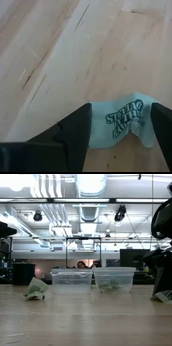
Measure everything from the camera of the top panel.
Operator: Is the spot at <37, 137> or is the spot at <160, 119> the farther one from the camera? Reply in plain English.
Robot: the spot at <160, 119>
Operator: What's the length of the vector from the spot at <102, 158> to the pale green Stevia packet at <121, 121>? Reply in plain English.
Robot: ~2.7 cm
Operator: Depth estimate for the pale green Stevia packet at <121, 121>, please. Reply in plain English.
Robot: About 9.9 cm from the camera.
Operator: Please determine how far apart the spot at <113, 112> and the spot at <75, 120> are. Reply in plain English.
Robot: They're about 3.2 cm apart.
